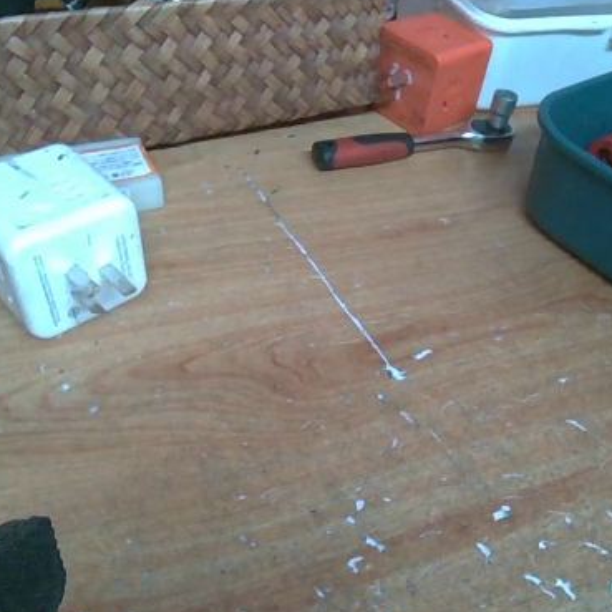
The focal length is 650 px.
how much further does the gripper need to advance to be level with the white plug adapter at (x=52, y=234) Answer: About 170 mm
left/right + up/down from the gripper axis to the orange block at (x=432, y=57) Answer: Right by 38 mm, up by 46 mm
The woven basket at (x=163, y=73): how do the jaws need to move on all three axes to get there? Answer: Left by 116 mm, up by 41 mm, forward by 309 mm
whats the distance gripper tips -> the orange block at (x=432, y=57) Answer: About 379 mm
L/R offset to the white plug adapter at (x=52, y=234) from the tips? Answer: Left by 125 mm
